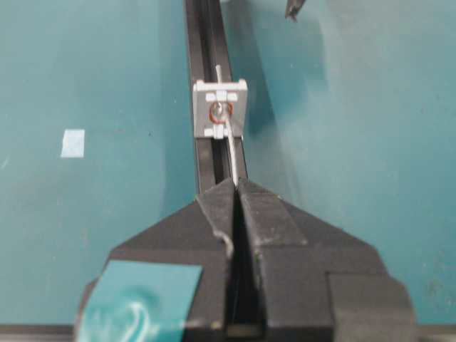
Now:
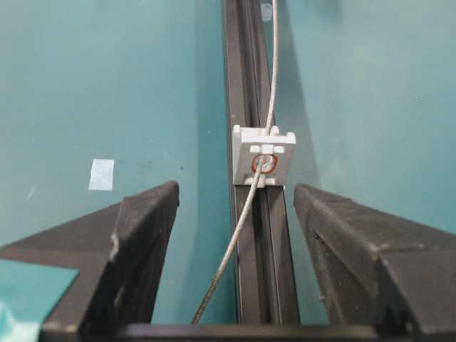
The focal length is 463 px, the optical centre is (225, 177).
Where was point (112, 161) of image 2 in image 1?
[82, 131]
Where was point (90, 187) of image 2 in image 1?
[62, 155]
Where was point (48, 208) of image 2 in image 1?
[22, 175]
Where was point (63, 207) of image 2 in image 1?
[36, 174]
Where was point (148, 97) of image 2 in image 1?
[115, 73]
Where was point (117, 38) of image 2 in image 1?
[83, 21]
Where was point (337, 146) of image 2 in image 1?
[296, 110]
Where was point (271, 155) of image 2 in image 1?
[226, 103]
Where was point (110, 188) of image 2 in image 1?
[81, 155]
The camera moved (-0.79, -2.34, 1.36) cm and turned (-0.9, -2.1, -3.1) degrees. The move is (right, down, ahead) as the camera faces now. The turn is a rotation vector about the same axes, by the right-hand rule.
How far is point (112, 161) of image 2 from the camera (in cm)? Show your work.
Same point in image 1: (82, 131)
Lens distortion: small
Corrected for the turn = (82, 131) rotated by (0.9, 2.1, 3.1) degrees = (103, 117)
Shift in y = 117 − 161 = -44 px
Pixels from centre = 117 − 177 = -60 px
Depth = (focal length × move down − pixels from centre × move ahead) / shift = (463 × (-2.34) − (-60) × 1.36) / (-44) = (-1083.42 − (-81.6)) / (-44) = -1001.82 / (-44) = 22.8 cm
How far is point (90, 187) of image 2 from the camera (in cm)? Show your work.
Same point in image 1: (62, 155)
Lens distortion: small
Corrected for the turn = (62, 155) rotated by (0.9, 2.1, 3.1) degrees = (82, 140)
Shift in y = 140 − 187 = -47 px
Pixels from centre = 140 − 177 = -37 px
Depth = (focal length × move down − pixels from centre × move ahead) / shift = (463 × (-2.34) − (-37) × 1.36) / (-47) = (-1083.42 − (-50.32)) / (-47) = -1033.1 / (-47) = 22.0 cm
